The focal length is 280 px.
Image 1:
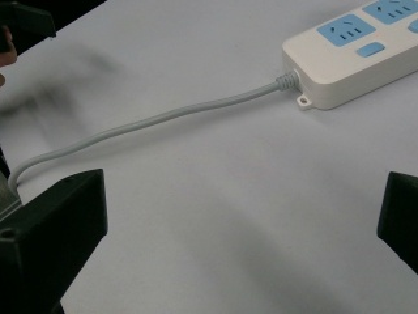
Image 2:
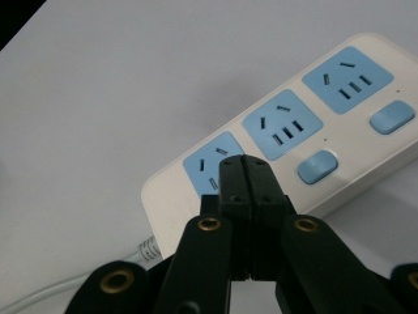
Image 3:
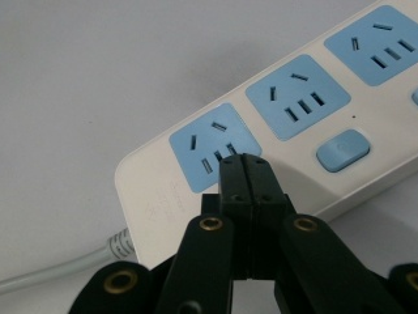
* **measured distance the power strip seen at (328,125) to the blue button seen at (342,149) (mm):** 12
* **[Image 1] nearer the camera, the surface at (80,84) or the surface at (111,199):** surface at (111,199)
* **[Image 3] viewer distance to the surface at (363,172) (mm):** 100
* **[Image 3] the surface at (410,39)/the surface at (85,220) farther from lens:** surface at (85,220)
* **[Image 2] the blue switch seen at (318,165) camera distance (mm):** 134
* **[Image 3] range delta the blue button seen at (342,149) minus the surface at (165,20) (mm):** -119
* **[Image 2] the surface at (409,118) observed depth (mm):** 128
